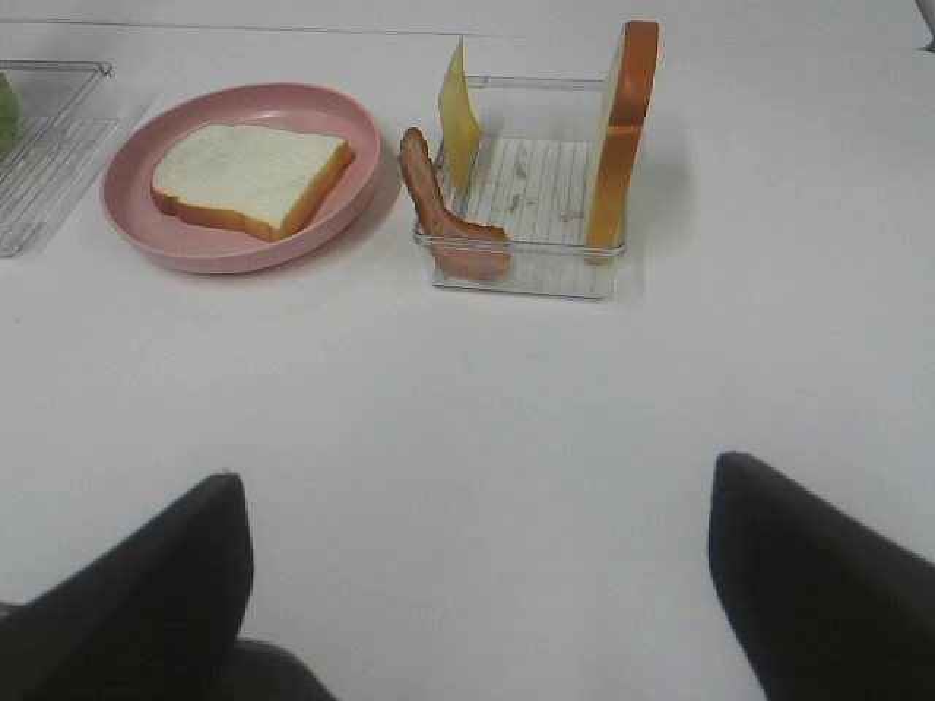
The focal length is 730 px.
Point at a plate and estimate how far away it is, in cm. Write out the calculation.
Pixel: (170, 241)
Edge pixels: (105, 209), (379, 148)
Size in pixels = sqrt((379 - 105)**2 + (209 - 148)**2) = 281 px
Physical size ~ 19.9 cm
Distance from the camera = focal length * physical size / size in pixels = 730 * 19.9 / 281 = 51.7 cm
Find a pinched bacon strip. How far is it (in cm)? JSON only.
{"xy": [459, 262], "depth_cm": 46.8}
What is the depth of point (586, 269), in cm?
45.6
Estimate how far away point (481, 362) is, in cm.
44.7
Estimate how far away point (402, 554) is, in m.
0.370
